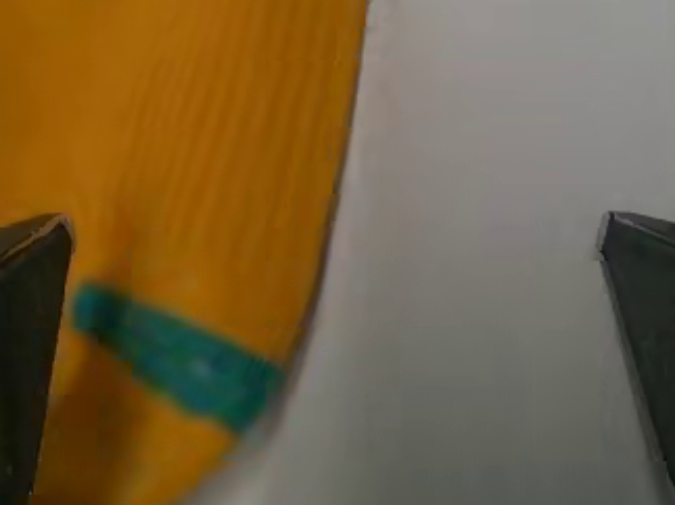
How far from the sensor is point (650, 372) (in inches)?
3.79

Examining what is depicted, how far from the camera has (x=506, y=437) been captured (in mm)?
104

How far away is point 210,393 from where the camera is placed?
0.100m

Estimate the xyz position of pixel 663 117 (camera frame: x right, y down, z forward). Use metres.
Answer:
(0.044, -0.018, 0.114)

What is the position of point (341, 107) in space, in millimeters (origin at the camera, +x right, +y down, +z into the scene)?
(1, -21, 117)

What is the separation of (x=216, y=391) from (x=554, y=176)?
53 millimetres

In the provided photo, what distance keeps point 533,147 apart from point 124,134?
0.188 ft

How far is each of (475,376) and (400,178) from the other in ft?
0.099

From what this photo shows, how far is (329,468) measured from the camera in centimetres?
10.8

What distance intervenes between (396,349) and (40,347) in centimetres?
4.6

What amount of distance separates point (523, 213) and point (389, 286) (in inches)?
0.80

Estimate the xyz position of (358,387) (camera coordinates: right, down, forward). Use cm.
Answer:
(0.2, 1.7, 11.0)

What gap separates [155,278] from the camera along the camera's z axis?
0.104 m

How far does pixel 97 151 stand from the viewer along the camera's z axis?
11.4 centimetres

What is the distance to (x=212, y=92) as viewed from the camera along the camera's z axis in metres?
0.111

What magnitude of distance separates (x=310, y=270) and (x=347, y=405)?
1.8 cm

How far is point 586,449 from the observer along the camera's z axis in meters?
0.102

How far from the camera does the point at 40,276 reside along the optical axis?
0.084m
